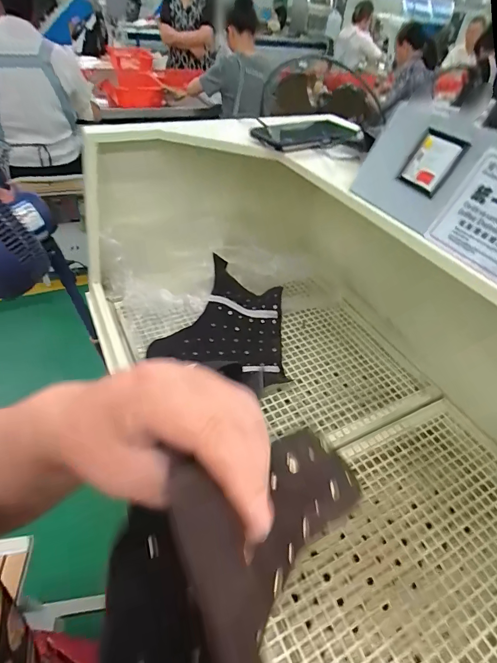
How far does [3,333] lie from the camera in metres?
1.73

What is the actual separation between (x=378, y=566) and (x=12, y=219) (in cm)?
84.4

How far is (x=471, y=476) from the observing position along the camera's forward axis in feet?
1.64

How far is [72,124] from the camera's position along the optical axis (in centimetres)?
147.0

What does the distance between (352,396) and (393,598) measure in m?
0.27

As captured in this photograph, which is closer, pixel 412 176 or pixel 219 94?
pixel 412 176

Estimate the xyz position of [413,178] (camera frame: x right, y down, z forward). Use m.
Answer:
(0.175, -0.162, 0.381)

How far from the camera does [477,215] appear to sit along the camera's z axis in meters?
0.33

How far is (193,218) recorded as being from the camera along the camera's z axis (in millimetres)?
730

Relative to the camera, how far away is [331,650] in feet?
1.16

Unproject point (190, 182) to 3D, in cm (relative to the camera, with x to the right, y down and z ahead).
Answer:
(-10.6, -27.1, 65.7)

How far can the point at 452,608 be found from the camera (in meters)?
0.39

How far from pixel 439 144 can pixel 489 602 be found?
49.2cm

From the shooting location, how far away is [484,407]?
28.39 inches

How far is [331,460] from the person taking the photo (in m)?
0.28

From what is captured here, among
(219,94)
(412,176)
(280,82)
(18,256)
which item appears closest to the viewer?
(412,176)

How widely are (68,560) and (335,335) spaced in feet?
1.83

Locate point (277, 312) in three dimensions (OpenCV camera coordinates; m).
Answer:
(0.055, -0.036, 0.678)

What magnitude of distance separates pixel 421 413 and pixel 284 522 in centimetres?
43.9

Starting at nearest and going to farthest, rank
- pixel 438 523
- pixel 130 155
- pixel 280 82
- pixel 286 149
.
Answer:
1. pixel 438 523
2. pixel 286 149
3. pixel 130 155
4. pixel 280 82

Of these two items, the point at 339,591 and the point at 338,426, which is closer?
the point at 339,591

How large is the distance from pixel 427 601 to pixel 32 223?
92.5 centimetres

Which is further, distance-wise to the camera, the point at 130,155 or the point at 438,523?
the point at 130,155
